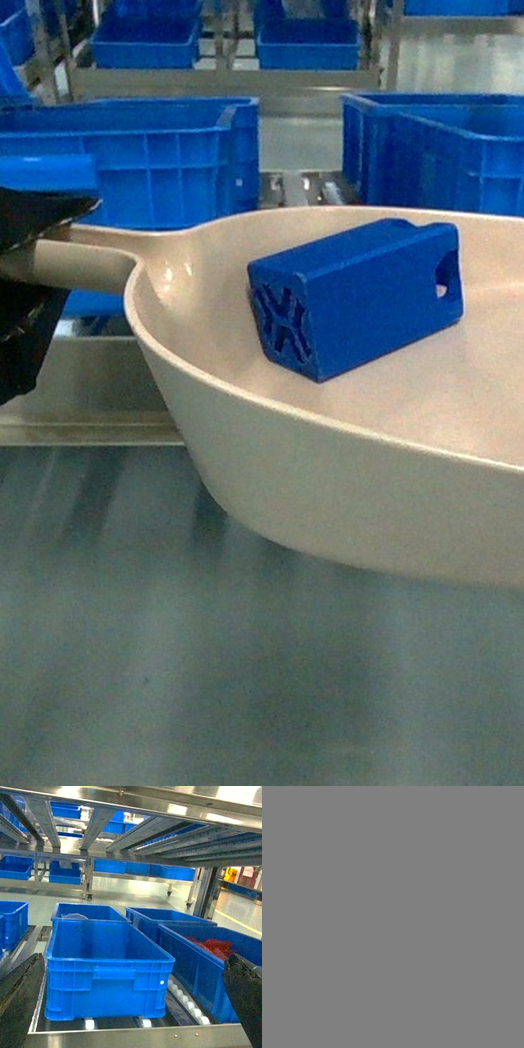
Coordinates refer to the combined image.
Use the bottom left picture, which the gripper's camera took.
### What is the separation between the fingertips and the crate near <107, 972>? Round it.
0.42 metres

